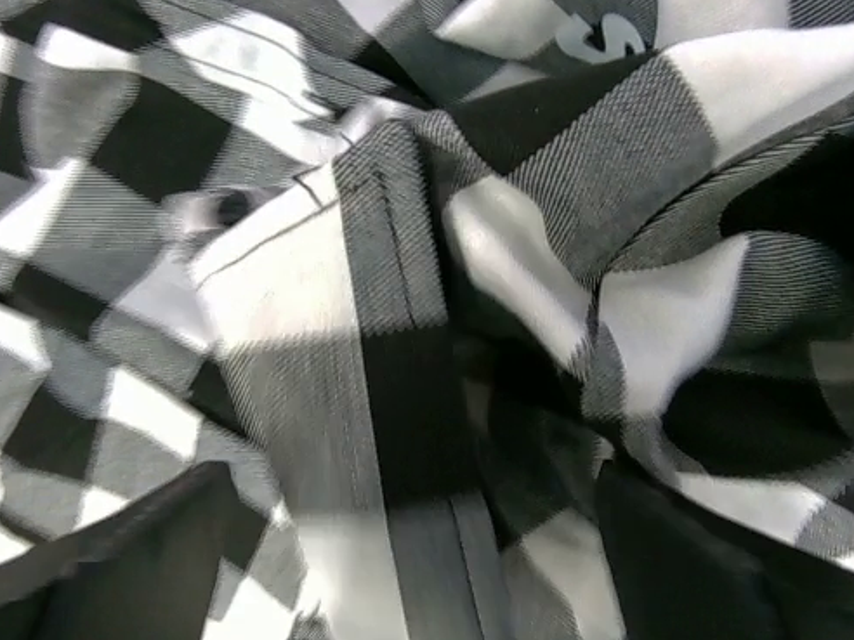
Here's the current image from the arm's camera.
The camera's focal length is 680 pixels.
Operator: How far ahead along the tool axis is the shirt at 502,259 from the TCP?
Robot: 3 cm
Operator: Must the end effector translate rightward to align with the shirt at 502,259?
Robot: Yes
